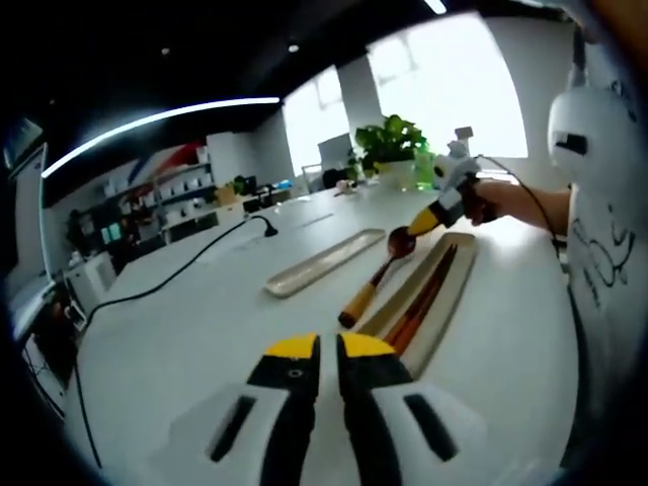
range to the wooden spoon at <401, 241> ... 28.3cm.
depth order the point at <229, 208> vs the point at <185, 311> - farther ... The point at <229, 208>.
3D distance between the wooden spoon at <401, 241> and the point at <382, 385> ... 23.9cm.
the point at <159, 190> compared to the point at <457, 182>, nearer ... The point at <457, 182>.
